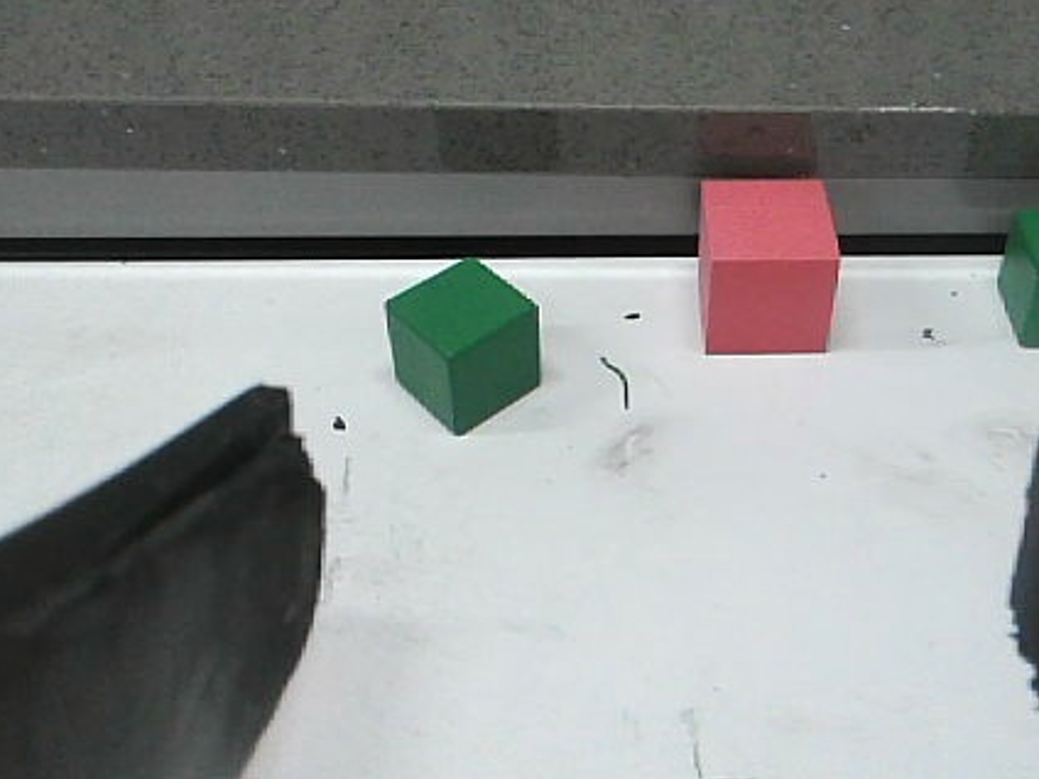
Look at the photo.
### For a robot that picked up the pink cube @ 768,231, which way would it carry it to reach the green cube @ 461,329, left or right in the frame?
Left.

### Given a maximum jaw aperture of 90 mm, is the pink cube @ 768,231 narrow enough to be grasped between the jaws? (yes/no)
Yes.

